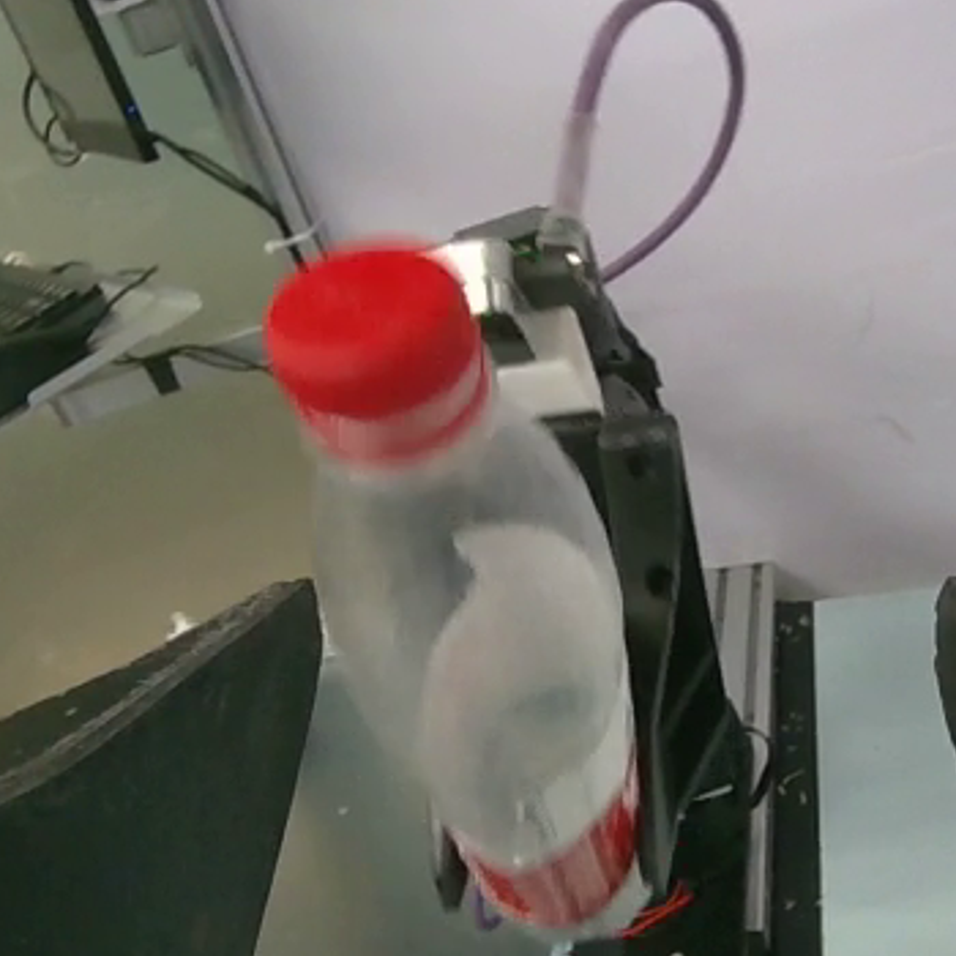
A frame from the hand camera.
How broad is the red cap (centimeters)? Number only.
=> 2.9
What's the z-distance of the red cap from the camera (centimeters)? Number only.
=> 15.0
